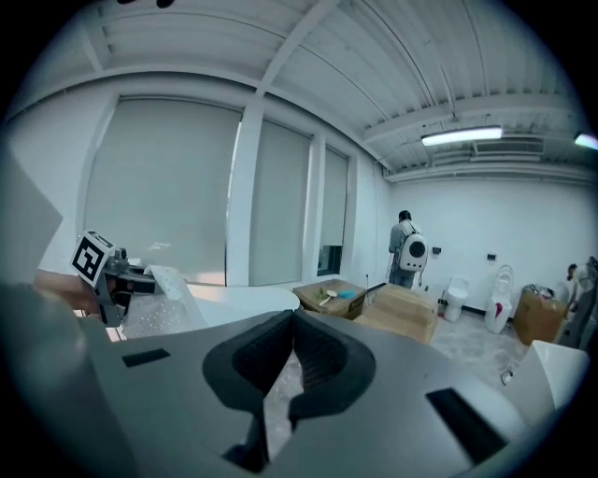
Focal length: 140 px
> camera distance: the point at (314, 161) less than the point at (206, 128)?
no
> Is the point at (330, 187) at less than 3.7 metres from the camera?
yes
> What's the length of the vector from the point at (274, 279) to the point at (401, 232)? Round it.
roughly 1.6 metres
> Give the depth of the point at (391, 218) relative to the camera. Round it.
Roughly 2.7 metres from the viewpoint.
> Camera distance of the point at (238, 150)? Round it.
1.1 metres.
